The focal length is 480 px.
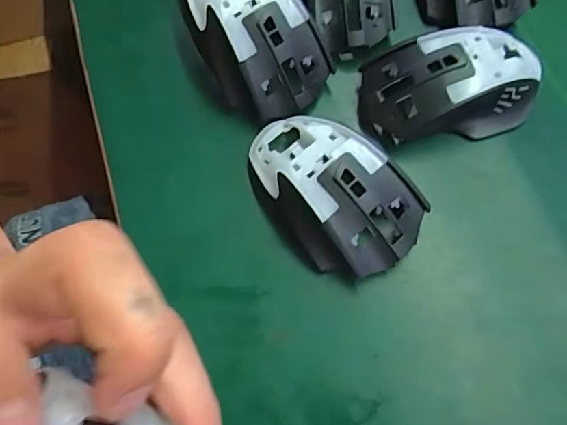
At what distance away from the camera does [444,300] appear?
27.8cm

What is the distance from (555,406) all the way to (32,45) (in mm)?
663

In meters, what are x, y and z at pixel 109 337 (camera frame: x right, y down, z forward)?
(-0.044, 0.032, 0.121)

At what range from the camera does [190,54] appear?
0.357 meters

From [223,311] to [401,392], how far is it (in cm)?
10.9

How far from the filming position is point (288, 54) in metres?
0.302

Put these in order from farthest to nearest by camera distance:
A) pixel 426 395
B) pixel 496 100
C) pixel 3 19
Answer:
pixel 3 19 > pixel 496 100 > pixel 426 395

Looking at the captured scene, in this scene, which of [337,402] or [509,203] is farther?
[509,203]

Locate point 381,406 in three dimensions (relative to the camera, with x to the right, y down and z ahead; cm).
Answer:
(5.3, 10.5, 26.1)

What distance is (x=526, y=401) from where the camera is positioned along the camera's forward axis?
256 mm

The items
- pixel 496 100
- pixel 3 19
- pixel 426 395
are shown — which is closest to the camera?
pixel 426 395

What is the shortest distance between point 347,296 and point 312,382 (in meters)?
0.053

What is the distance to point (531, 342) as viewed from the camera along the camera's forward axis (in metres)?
0.268

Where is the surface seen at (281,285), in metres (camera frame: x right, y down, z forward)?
(-0.001, 0.044, 0.288)

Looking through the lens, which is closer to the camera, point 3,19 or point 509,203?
point 509,203

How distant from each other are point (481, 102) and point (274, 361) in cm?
19.3

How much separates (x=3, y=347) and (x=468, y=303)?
244mm

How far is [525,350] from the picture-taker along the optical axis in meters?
0.267

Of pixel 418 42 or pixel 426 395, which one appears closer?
pixel 426 395

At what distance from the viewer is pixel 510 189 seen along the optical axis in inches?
11.60

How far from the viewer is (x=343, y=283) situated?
0.936 ft

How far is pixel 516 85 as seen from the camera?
0.948 ft
